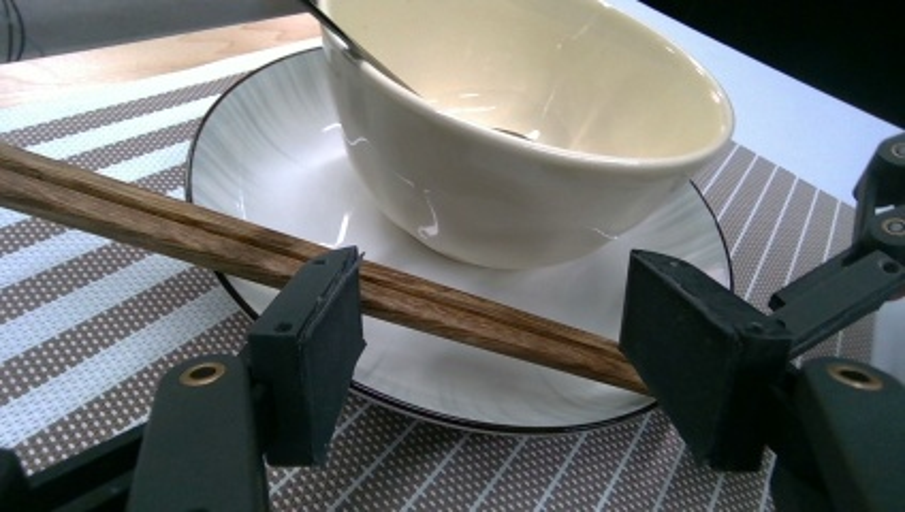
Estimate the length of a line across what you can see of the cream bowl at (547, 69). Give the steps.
True size ≈ 10.1 cm
Opposite edges: (344, 134), (731, 134)
Size in pixels = 731 - 344 = 387 px
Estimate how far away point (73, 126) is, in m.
0.17
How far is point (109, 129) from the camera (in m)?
0.17
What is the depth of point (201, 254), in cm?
9.5
